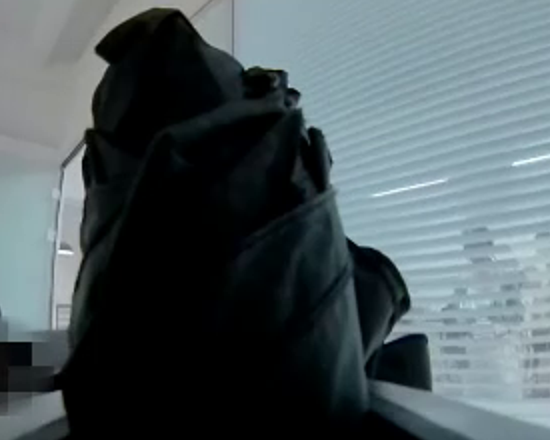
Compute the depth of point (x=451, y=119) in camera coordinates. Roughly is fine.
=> 48 cm.
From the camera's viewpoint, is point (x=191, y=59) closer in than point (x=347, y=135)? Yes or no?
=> Yes.
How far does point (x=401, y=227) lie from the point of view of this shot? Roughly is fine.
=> 52 cm.
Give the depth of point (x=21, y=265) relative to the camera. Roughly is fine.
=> 163 cm.
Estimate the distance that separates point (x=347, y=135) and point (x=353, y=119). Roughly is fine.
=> 4 cm.
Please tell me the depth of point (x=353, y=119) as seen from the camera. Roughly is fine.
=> 62 cm.
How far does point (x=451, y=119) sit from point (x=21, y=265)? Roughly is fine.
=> 235 cm.
